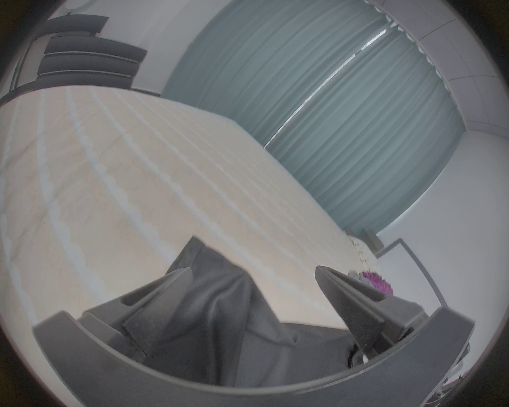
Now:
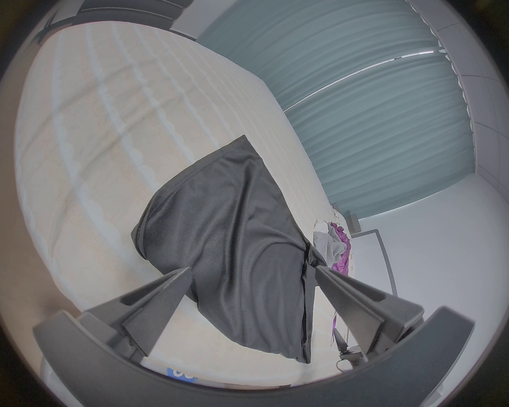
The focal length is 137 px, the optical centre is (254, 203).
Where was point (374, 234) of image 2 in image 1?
[399, 245]
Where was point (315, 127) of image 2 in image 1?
[303, 153]
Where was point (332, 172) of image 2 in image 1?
[335, 195]
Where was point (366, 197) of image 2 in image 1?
[378, 208]
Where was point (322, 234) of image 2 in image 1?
hidden
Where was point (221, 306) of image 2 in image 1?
out of view
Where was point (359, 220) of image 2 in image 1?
[378, 234]
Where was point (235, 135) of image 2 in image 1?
[173, 245]
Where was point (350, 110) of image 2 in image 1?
[334, 123]
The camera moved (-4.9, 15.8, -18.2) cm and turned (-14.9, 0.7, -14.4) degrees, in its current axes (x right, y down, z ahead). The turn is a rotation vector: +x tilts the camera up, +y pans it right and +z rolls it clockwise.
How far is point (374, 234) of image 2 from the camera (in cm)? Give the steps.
In image 1: (399, 245)
Lens distortion: too large to triangulate
Estimated depth ≈ 125.8 cm
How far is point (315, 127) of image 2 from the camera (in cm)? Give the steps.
In image 1: (303, 153)
Lens distortion: too large to triangulate
Estimated depth ≈ 130.8 cm
